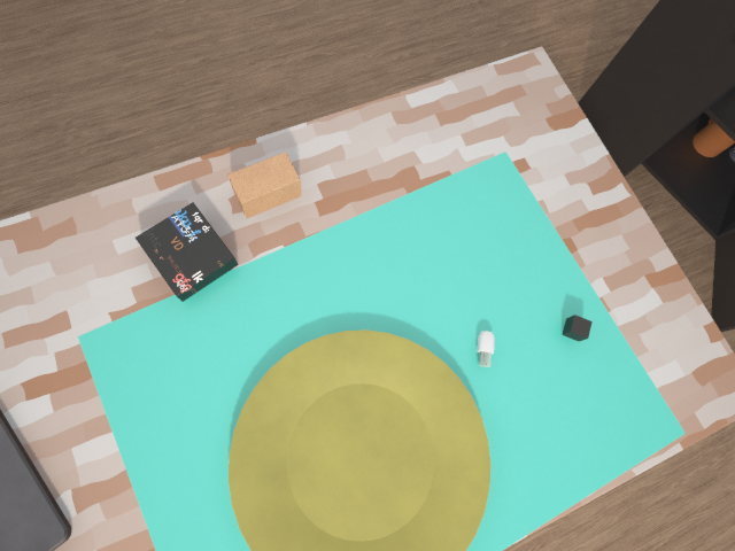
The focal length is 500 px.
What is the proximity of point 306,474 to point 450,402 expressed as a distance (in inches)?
6.44

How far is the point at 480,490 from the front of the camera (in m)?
0.49

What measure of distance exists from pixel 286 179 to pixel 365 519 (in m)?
0.36

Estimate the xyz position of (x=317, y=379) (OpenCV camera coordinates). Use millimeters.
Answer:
(-52, 108, 517)

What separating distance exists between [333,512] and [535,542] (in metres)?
0.80

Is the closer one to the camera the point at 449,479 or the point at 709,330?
the point at 449,479

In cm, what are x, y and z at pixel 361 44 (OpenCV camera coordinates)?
(-1.8, -66.6, 143.0)

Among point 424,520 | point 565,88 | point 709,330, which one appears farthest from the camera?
point 565,88

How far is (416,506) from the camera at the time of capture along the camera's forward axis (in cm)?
49.4

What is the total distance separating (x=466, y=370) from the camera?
544mm

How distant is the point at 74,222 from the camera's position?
55.1cm

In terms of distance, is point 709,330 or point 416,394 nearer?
point 416,394

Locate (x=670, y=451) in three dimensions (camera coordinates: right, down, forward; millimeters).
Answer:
(328, 191, 539)

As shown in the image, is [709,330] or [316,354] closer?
[316,354]

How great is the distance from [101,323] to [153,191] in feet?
0.52

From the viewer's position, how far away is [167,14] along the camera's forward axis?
1398 mm

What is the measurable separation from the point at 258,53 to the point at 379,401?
3.906 feet

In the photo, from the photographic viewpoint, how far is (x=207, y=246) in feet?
1.74

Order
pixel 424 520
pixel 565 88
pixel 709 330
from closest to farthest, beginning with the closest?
pixel 424 520, pixel 709 330, pixel 565 88

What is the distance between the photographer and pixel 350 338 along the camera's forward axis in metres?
0.53

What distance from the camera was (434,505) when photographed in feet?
1.62

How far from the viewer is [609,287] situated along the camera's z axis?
0.59 m

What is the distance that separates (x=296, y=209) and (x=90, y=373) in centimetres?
27.7
